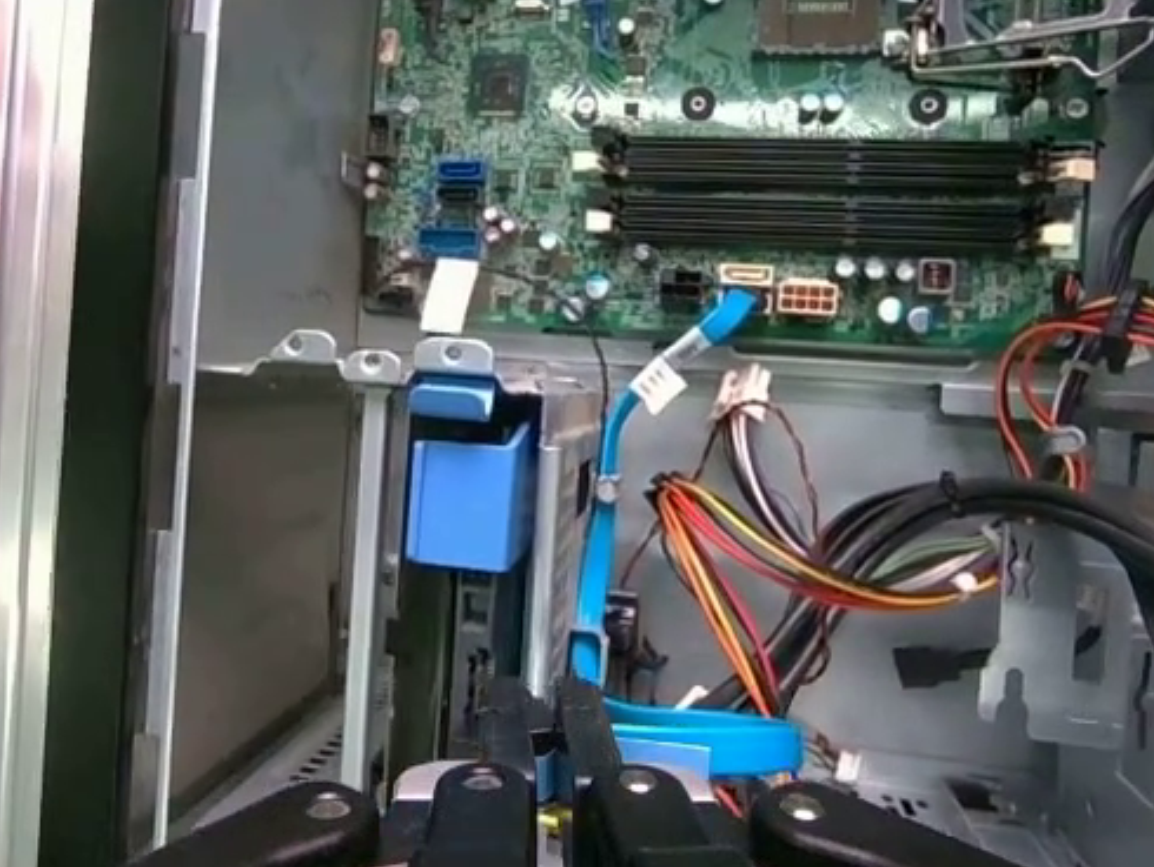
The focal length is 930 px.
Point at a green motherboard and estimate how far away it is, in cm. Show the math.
Position in the image: (719, 53)
Opposite edges: (381, 35), (1084, 72)
Apparent size = sqrt((1084 - 381)^2 + (72 - 35)^2) = 704 px
Physical size ≈ 23.8 cm
Depth = focal length * physical size / apparent size = 930 * 23.8 / 704 = 31.4 cm
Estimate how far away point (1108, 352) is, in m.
0.260
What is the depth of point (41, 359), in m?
0.404
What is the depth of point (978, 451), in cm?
31.2
